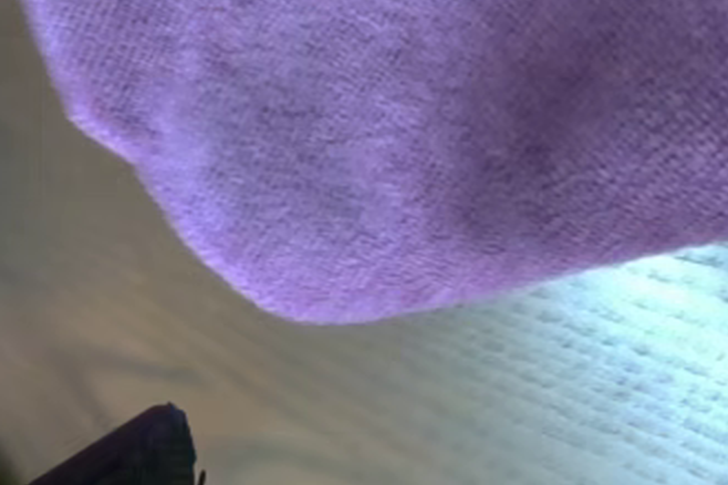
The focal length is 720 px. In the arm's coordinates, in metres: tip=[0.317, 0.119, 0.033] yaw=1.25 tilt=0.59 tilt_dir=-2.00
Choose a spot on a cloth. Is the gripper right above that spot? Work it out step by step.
Cloth: pixel (483, 40)
Spot straight below the gripper: (602, 310)
Gap right in the image ≈ -0.019 m
Gap up in the image ≈ 0.047 m
Image right, in the arm's axes = (cos(yaw), sin(yaw)) = (cos(1.25), sin(1.25)) = (0.315, 0.949)
Image up, in the arm's axes = (-sin(yaw), cos(yaw)) = (-0.949, 0.315)
Move = gap right * image right + gap up * image up = -0.019 * (0.315, 0.949) + 0.047 * (-0.949, 0.315) = (-0.051, -0.003) m
New position = tip + move = (0.317, 0.119) + (-0.051, -0.003) = (0.266, 0.116) m
Length of the move = sqrt((-0.051)^2 + (-0.003)^2) = 0.051 m
Lined up (within 0.02 m)? 0.051 >= 0.02, so no
